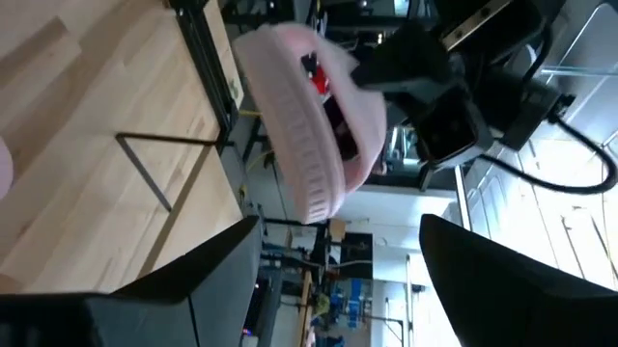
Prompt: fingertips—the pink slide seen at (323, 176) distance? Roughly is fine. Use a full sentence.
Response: From the fingertips, the distance to the pink slide seen at (323, 176) comes to 4 centimetres.

